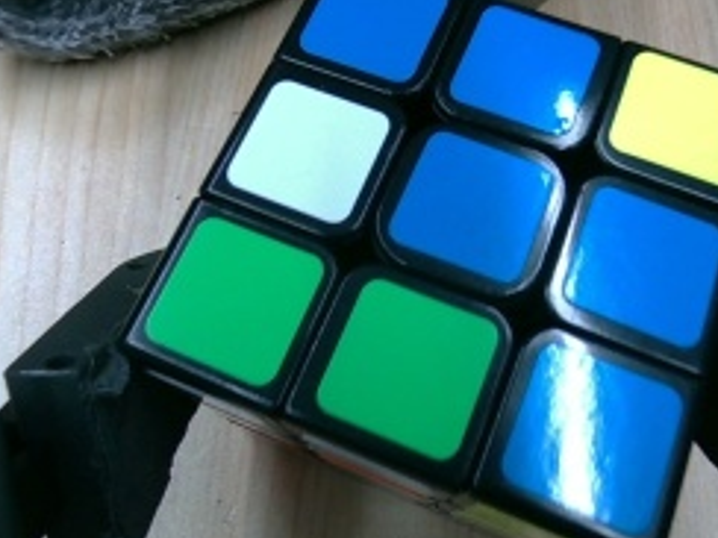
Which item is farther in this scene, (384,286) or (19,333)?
(19,333)

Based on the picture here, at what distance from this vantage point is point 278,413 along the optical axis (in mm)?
58

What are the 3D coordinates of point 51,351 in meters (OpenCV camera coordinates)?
(-0.030, 0.008, 0.064)

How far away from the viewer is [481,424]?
0.06 meters

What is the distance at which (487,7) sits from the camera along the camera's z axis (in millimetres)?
71

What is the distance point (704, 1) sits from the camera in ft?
0.50

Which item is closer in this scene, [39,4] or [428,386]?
[428,386]

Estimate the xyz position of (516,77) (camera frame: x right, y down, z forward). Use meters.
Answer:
(0.017, -0.020, 0.068)

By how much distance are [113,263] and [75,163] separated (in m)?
0.03

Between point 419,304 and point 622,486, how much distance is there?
0.02 meters

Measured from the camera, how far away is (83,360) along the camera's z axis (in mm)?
62

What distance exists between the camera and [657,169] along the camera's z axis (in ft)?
0.21

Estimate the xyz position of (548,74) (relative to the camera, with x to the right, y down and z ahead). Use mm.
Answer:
(20, -21, 68)

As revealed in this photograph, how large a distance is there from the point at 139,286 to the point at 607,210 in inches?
2.11

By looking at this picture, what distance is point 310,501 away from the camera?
11.1 cm

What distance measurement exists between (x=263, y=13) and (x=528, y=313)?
0.401ft

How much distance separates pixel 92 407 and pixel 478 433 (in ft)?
0.12

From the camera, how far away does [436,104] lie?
0.07 metres

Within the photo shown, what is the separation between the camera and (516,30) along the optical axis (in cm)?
7.0

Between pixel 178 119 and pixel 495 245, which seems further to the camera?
pixel 178 119

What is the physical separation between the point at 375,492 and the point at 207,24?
11.3 cm
